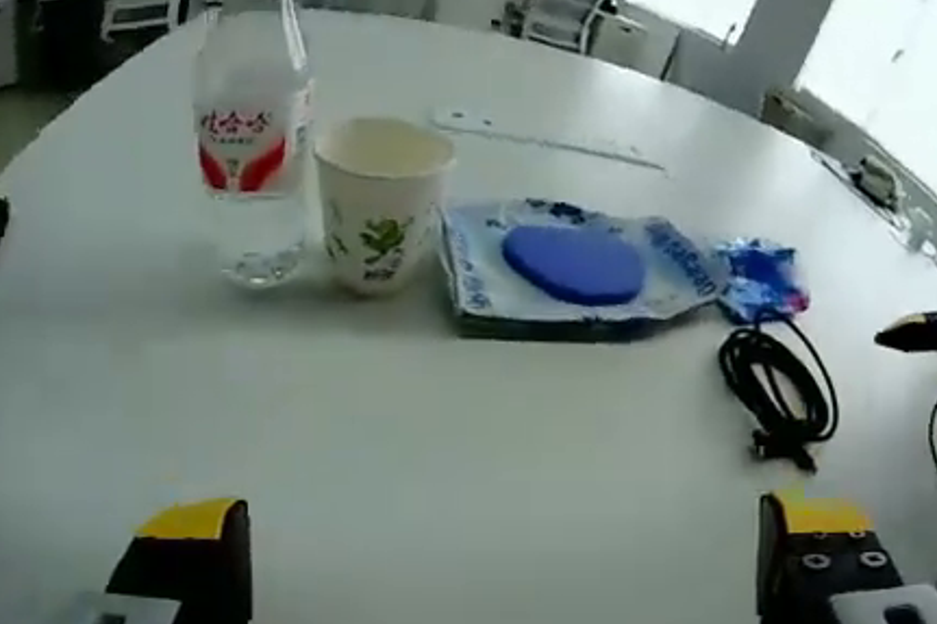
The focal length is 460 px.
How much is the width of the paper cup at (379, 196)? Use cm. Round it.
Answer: Something like 6 centimetres.
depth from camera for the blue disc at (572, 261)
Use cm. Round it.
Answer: 31 centimetres, roughly.
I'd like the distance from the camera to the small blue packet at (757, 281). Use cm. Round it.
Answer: It's 38 centimetres away.
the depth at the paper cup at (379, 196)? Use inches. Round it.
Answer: About 8 inches from the camera.
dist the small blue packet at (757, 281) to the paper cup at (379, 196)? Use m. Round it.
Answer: It's about 0.34 metres.
